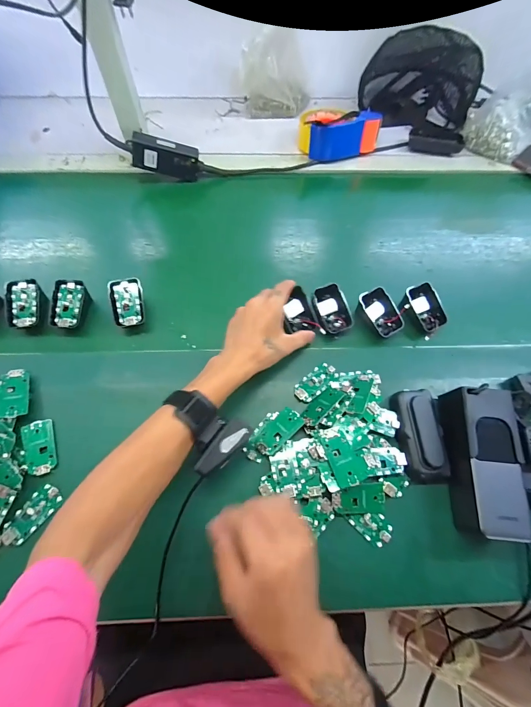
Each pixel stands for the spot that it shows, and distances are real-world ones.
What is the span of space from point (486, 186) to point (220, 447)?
0.76 meters

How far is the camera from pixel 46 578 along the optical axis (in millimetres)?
213

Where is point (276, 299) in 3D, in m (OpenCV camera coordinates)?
(0.014, -0.068, 0.397)

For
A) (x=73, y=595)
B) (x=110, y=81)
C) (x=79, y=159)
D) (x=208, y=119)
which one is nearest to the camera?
(x=73, y=595)

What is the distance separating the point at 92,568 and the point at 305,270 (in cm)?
46.2

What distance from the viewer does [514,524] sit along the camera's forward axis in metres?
0.32

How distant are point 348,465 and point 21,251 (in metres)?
0.60

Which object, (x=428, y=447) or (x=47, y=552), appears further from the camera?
(x=428, y=447)

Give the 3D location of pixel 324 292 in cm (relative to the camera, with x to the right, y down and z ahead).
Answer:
(8.5, -8.8, 45.2)

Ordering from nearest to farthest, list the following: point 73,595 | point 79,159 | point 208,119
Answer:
1. point 73,595
2. point 79,159
3. point 208,119

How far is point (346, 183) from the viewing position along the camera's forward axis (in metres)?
0.68

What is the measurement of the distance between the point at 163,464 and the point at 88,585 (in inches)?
3.80

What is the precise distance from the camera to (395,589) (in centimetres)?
33.7

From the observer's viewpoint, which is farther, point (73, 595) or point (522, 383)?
point (522, 383)

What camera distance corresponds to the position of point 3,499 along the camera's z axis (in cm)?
33.7

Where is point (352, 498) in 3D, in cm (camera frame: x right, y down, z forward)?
(9.9, 16.5, 35.9)

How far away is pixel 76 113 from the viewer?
27.34 inches

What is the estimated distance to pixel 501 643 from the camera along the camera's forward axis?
55.6 cm

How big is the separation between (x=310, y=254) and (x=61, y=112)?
667mm

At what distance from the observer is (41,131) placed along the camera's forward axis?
0.68 meters

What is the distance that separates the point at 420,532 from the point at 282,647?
196 millimetres

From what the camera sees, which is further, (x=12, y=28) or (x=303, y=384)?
(x=12, y=28)

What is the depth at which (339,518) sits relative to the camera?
0.35 m
